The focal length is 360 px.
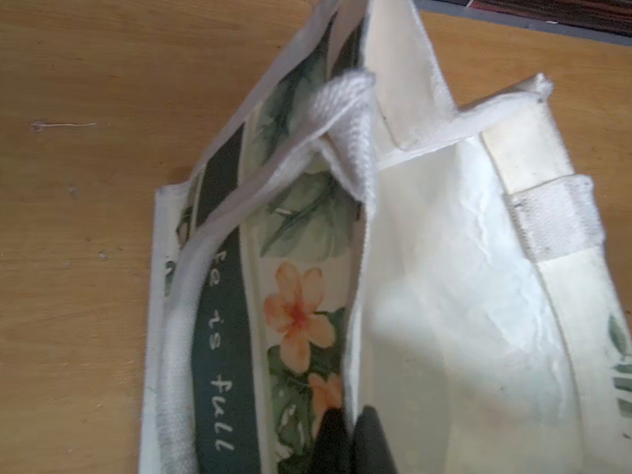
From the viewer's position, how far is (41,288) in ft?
1.00

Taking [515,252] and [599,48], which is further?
[599,48]

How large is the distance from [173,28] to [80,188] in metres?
0.18

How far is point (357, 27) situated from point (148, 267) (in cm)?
28.5

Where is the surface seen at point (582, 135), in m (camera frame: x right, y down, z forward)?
(0.378, -0.135, 0.483)

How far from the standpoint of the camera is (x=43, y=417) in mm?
287

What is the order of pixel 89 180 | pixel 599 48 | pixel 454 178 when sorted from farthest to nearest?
pixel 599 48 > pixel 89 180 > pixel 454 178

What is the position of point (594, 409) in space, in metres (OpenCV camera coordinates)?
(0.150, 0.087, 0.190)

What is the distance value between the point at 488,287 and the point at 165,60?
0.36 m

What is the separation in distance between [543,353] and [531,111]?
12.5 centimetres

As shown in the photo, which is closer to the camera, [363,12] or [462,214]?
[363,12]

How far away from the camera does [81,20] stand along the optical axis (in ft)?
1.21

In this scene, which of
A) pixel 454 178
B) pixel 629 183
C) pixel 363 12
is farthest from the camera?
pixel 629 183

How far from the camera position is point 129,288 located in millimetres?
317

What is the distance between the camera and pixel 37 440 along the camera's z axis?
0.28 m

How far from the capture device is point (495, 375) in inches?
8.12

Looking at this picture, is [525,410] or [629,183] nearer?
[525,410]

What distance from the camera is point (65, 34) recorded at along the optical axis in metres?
0.36

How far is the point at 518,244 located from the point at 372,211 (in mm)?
144

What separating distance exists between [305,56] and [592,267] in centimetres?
18.3

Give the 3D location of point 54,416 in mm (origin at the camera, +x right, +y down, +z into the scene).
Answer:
(-191, 123, 288)

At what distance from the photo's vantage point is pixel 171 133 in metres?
0.36

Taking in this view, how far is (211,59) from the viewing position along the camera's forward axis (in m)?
0.39
